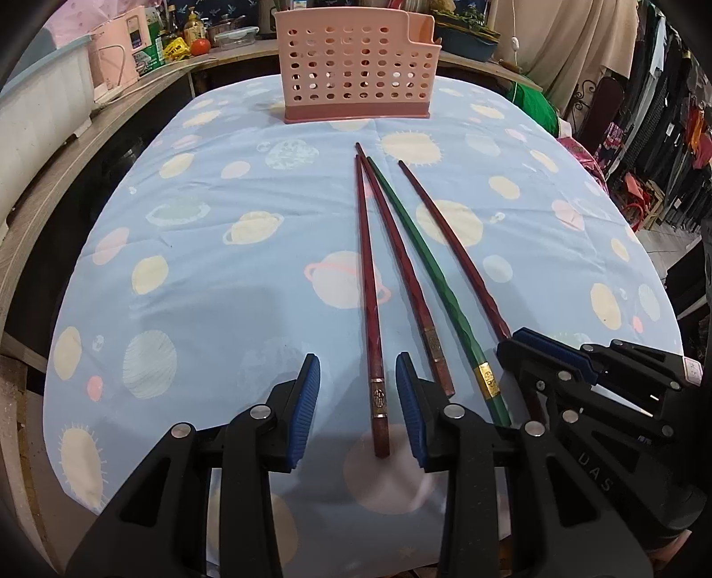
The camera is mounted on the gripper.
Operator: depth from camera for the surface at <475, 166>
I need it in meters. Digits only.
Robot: 0.244
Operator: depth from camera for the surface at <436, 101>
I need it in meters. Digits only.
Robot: 0.343
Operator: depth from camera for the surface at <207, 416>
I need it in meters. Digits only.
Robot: 0.120
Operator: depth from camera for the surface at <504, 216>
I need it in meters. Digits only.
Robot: 0.206
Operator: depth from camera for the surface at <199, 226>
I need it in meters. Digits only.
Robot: 0.188
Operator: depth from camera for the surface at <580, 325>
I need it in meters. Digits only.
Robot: 0.155
